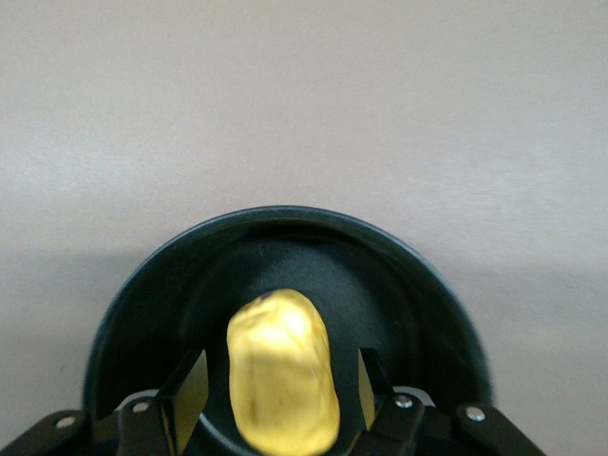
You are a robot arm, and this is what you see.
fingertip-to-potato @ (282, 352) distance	2.4 cm.
